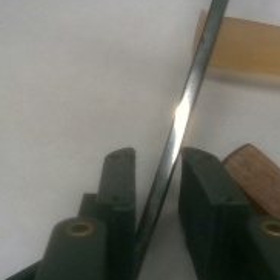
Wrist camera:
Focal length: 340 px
i need the depth for the rod @ (182, 113) Answer: Somewhere near 102 mm.
Is point (199, 6) farther from the camera than point (105, 277)? Answer: Yes.
What is the distance between the camera and point (0, 159)? Answer: Somewhere near 123 mm.
Please report the distance between the lens and point (3, 19). Answer: It's roughly 159 mm from the lens.
Find the depth of point (240, 59). Answer: 128 mm.
Between point (5, 134) and point (157, 194), which is at greater depth? Answer: That would be point (5, 134).
What's the length of the vector from point (5, 134) to the rod @ (182, 113)? Answer: It comes to 70 mm.
